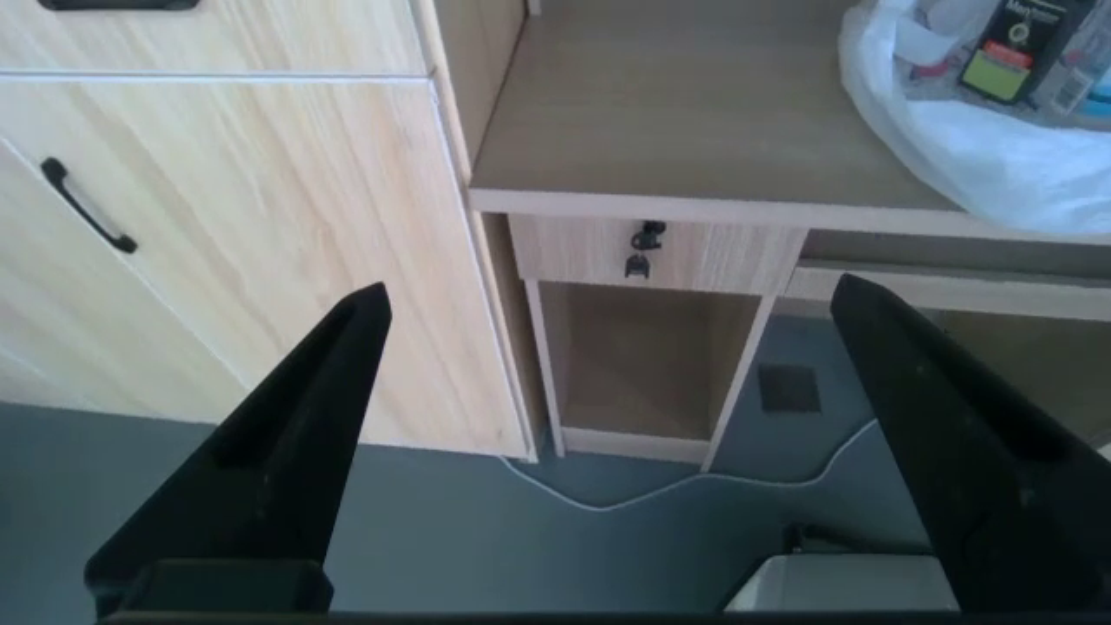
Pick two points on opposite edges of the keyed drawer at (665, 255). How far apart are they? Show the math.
Real span ~ 28.0 cm
Edge pixels: (514, 247), (793, 262)
Span in pixels = sqrt((793 - 514)**2 + (262 - 247)**2) = 279 px
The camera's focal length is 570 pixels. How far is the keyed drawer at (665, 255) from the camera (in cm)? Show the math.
Distance = focal length * real span / span in pixels = 570 * 28.0 / 279 = 57.2 cm
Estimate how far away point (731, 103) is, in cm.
57.3
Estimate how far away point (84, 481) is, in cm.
114.3
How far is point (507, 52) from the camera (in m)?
0.624
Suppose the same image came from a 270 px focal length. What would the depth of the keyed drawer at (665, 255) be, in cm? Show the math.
Distance = focal length * real span / span in pixels = 270 * 28.0 / 279 = 27.1 cm
